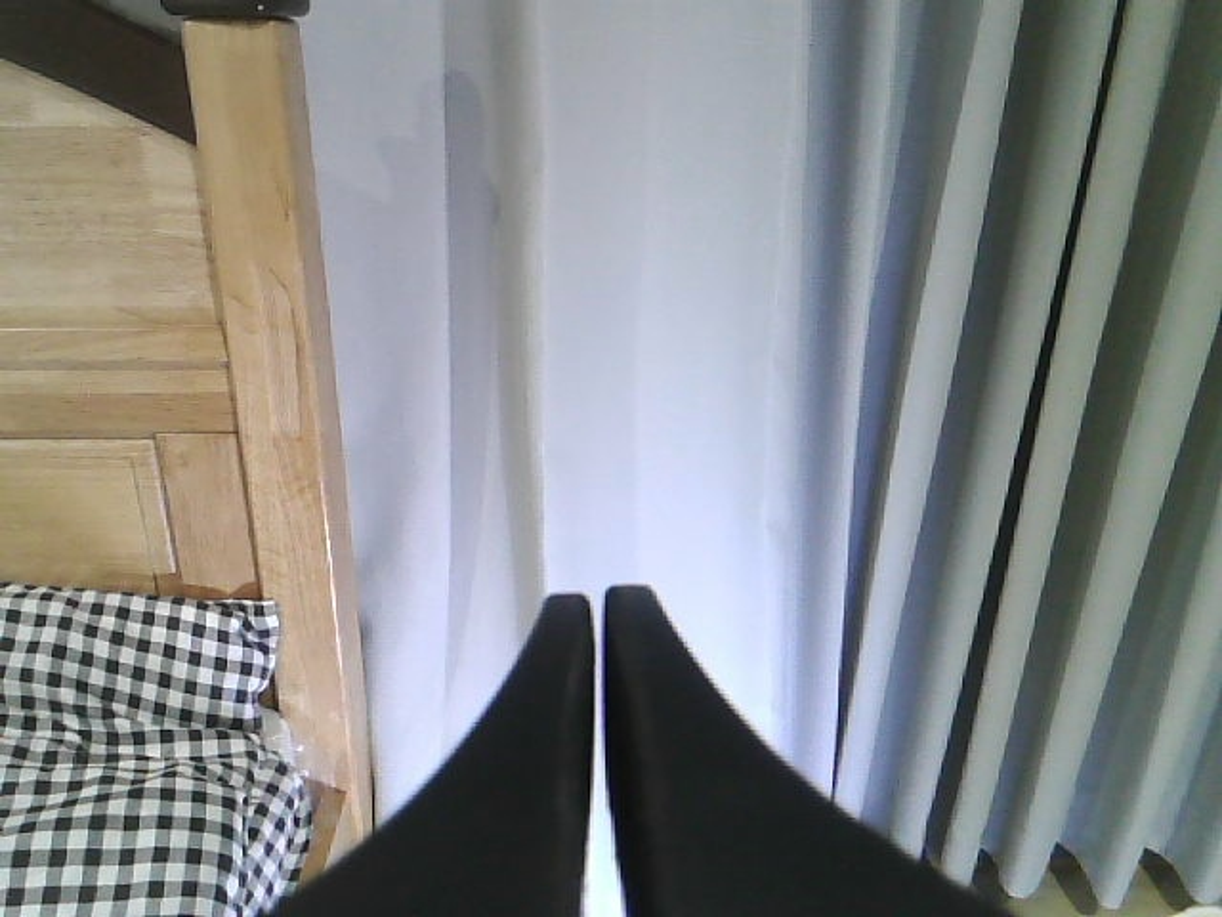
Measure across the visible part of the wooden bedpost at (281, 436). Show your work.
True size ≈ 7.3 cm
Edges: (240, 441), (339, 430)
Size in the image = √((339 − 240)² + (441 − 430)²) = 100 px
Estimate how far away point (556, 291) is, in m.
0.76
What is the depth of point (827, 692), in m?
1.04
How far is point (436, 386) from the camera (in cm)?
84.9
